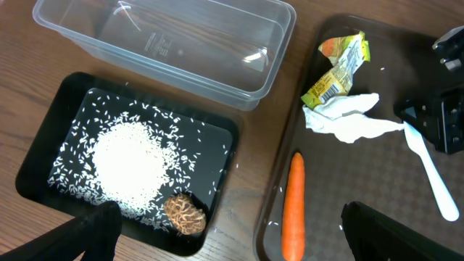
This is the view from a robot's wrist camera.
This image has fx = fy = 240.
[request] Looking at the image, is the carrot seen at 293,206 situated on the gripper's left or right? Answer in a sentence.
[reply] The side of the gripper that the carrot seen at 293,206 is on is the right.
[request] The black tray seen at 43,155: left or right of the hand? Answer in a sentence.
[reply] Relative to the end effector, the black tray seen at 43,155 falls on the left.
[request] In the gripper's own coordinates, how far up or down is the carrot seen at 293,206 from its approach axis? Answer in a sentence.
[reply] For the arm to point straight at the carrot seen at 293,206, its up/down shift in gripper coordinates is 15.7 centimeters down.
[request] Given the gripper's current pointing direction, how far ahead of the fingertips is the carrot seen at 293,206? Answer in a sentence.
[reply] Moving straight along its axis, the tool tip reaches the level of the carrot seen at 293,206 after 16.7 centimeters.
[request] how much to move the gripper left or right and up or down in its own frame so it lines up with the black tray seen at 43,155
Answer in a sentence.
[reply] The alignment correction needed for the black tray seen at 43,155 in the gripper frame is 27.7 centimeters left and 11.0 centimeters down.
